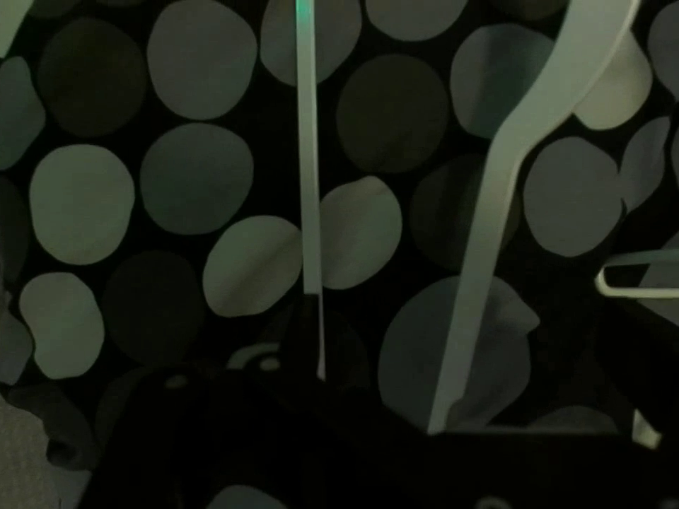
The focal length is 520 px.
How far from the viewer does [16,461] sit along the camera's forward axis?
0.92 meters

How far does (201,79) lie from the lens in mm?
249

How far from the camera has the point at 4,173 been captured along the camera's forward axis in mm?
266

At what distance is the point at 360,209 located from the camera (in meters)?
0.24

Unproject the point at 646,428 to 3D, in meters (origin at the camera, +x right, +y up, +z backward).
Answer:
(0.156, -0.088, -0.258)

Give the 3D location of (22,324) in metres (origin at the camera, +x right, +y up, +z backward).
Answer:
(-0.163, -0.036, -0.275)

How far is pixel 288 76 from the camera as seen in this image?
0.25 metres

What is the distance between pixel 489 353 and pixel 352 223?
90 mm

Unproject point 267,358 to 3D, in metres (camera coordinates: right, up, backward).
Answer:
(-0.016, -0.023, -0.116)

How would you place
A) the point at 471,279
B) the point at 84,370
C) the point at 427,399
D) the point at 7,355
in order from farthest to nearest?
the point at 7,355
the point at 84,370
the point at 427,399
the point at 471,279

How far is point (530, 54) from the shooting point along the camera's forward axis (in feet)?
0.80

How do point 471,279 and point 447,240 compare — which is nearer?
point 471,279

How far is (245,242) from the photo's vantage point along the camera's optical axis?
249 millimetres

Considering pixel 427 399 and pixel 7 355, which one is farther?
pixel 7 355

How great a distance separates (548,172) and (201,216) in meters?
0.17

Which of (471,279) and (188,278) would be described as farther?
(188,278)

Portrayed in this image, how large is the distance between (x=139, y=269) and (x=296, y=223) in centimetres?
7.8

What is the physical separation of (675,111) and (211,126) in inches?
9.45

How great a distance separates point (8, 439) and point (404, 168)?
0.97 meters

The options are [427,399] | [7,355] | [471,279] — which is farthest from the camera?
[7,355]

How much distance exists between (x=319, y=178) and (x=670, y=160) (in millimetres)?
184

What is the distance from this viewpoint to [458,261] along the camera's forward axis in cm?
24.3

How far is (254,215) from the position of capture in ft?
0.81
